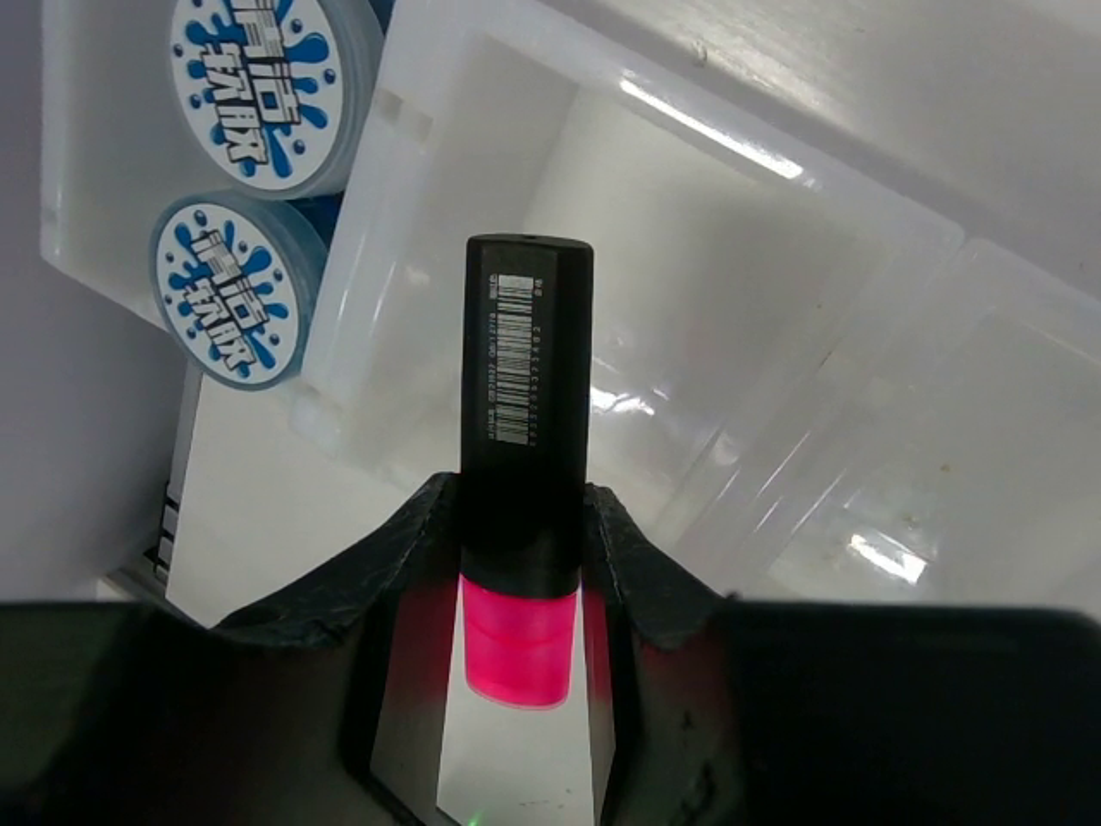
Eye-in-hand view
Jaw opening for the pink marker (meters)? Digits only. -> 0.024
How far into the scene is the pink marker, counting from the camera (meters)? Digits only. -> 0.120
